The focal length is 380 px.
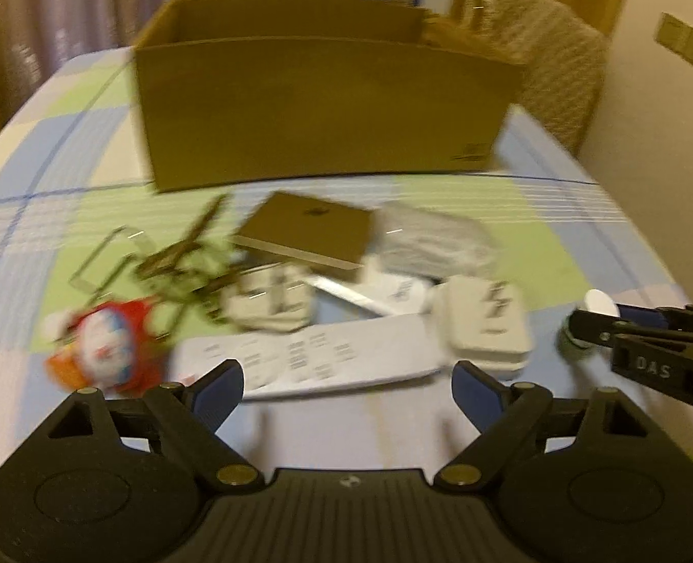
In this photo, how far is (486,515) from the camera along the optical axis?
50mm

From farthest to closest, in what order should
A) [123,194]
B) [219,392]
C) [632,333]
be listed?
1. [123,194]
2. [632,333]
3. [219,392]

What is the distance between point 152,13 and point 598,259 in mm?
1553

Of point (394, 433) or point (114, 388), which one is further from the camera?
point (394, 433)

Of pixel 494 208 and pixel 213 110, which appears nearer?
pixel 213 110

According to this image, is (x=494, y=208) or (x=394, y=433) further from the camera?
(x=494, y=208)

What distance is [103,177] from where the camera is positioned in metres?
0.30

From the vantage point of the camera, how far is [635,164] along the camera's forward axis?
0.73 meters

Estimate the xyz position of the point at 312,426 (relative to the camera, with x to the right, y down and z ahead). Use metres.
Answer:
(-0.018, 0.078, 0.194)

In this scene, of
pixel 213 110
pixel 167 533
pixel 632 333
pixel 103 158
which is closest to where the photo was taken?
pixel 167 533

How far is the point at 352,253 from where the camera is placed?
0.24 meters

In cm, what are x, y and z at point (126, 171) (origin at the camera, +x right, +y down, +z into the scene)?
(-20.8, -10.3, 30.8)

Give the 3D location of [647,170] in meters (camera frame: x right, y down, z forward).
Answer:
(0.751, -0.271, 0.706)

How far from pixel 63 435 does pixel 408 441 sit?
17.0 centimetres

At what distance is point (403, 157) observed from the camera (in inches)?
13.39

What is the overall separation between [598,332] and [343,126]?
0.798 feet

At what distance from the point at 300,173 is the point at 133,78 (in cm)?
16.5

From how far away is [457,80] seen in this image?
0.28m

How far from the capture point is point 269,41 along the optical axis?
220 mm

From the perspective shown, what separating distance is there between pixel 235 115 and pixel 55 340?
0.656 feet

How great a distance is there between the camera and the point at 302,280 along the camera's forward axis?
231mm

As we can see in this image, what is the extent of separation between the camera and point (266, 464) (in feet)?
0.58

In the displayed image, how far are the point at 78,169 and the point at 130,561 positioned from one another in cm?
38.6
